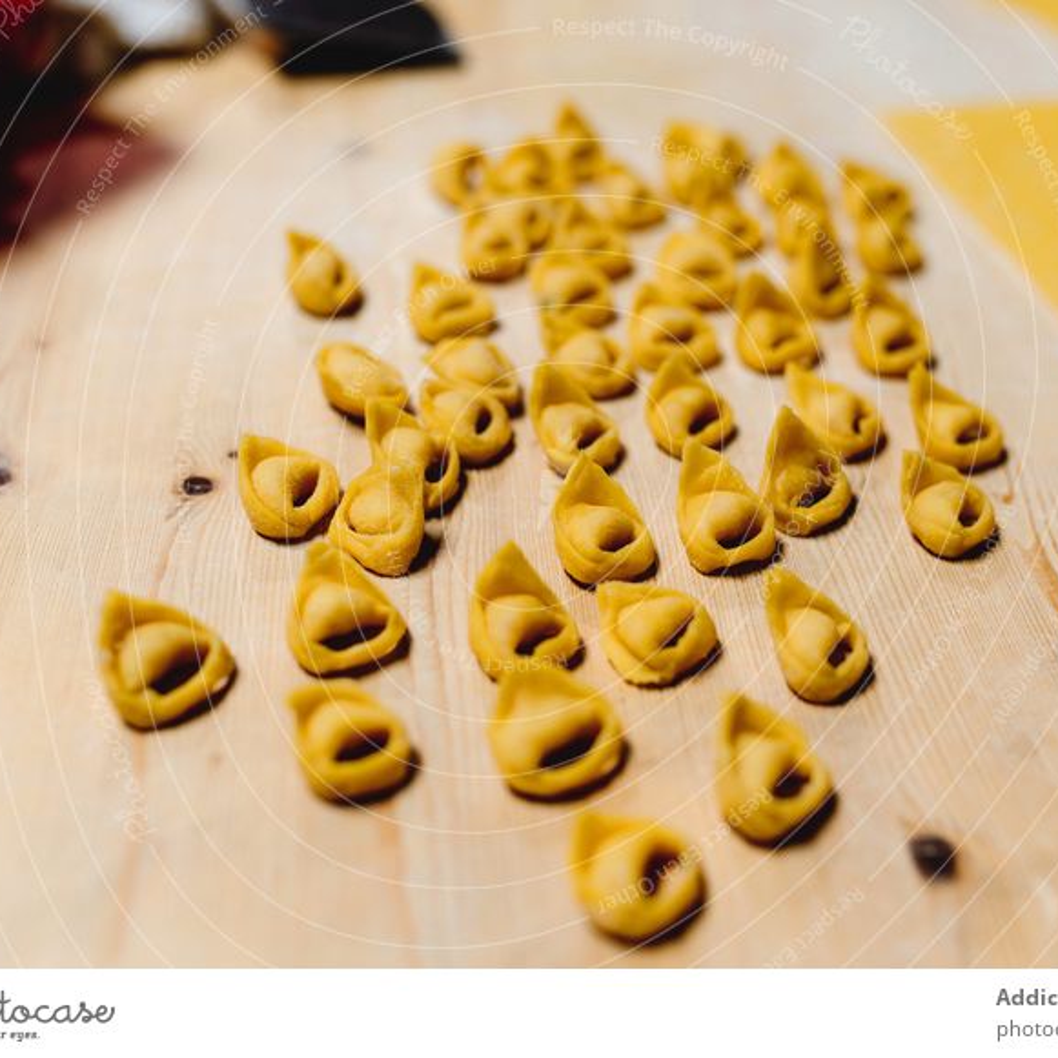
[request] is the raw pasta dumpling at (x=767, y=774) thinner than 33 millimetres across
Write 1 for yes and 0 for no.
[reply] 1
[request] Report the longest visible dimension of the raw pasta dumpling at (x=767, y=774). Measure in millimeters. A rough figure will do.
[reply] 32
